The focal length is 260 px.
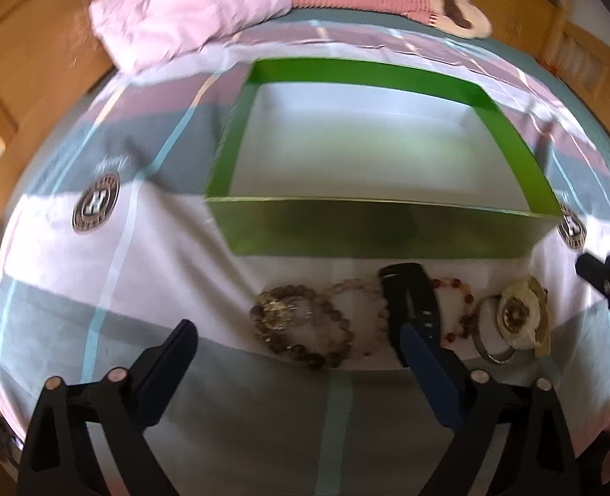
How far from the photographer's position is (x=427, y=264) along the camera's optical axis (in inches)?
7.71

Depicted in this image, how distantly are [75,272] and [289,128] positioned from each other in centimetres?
28.1

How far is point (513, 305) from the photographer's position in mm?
156

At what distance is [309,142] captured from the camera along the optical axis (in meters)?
0.258

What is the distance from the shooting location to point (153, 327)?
171 mm

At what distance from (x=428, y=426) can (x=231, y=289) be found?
7.01 inches

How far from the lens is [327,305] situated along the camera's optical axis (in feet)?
0.596

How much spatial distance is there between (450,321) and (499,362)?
63 mm

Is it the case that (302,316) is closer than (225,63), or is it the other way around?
(302,316)

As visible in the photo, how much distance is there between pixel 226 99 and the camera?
30.3cm

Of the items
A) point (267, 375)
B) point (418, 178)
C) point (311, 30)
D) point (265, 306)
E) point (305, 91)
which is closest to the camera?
point (267, 375)

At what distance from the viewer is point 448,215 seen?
0.464 feet

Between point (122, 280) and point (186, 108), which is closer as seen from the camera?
point (122, 280)

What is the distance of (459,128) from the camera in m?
0.282

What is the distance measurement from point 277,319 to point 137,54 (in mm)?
594

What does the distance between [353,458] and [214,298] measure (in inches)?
6.01

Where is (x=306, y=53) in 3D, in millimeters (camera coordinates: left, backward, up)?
(-6, -385, 359)

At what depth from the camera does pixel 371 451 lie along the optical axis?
5.20 inches

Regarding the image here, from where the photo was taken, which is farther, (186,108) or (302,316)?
(186,108)

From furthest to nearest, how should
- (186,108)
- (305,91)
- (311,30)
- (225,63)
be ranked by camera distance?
(311,30) > (225,63) > (186,108) > (305,91)

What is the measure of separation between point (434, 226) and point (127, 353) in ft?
0.804

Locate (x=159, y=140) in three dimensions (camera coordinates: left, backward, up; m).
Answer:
(0.181, -0.272, 0.136)

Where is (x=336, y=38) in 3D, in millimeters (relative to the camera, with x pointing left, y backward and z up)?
(-72, -433, 458)
